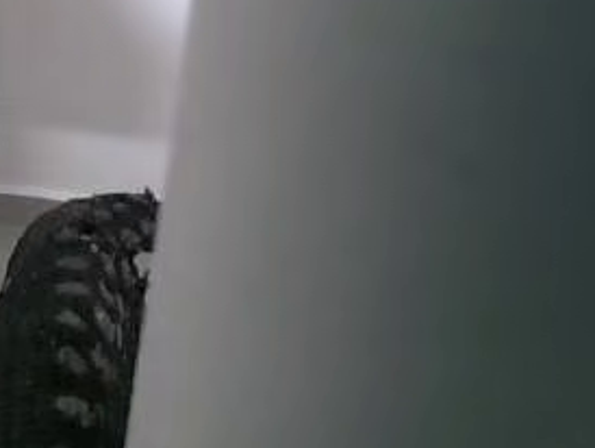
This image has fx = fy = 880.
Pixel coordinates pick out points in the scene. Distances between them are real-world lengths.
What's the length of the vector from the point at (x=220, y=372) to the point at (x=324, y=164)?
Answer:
Approximately 1.7 cm
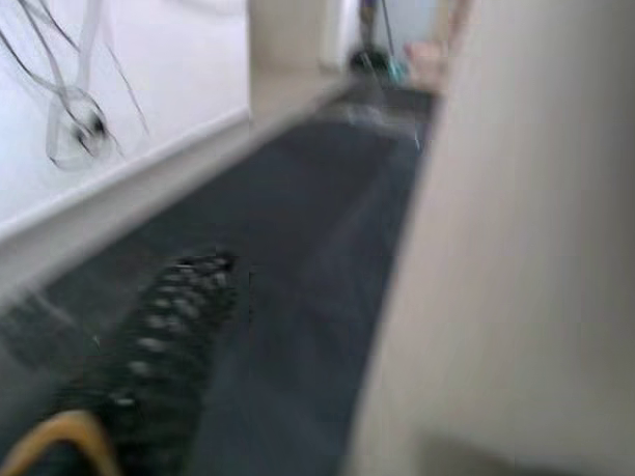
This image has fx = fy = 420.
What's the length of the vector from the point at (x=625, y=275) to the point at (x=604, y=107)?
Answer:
Approximately 1.9 cm
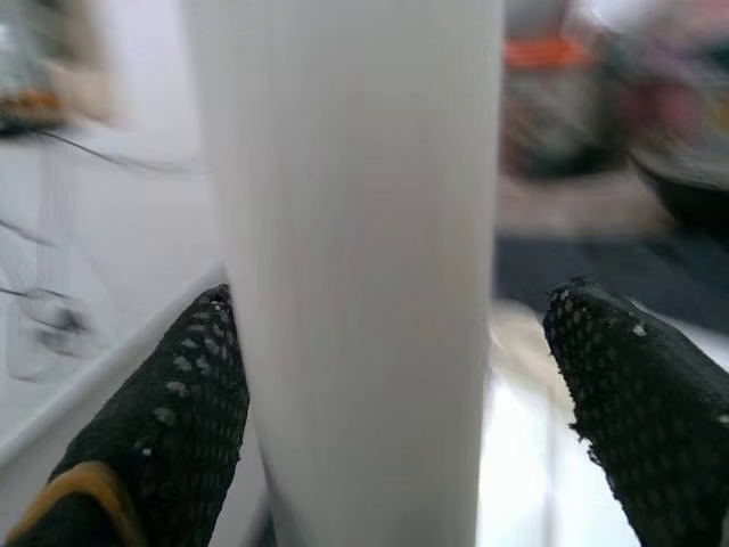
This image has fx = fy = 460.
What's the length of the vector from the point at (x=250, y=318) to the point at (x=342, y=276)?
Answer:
Approximately 1.9 cm
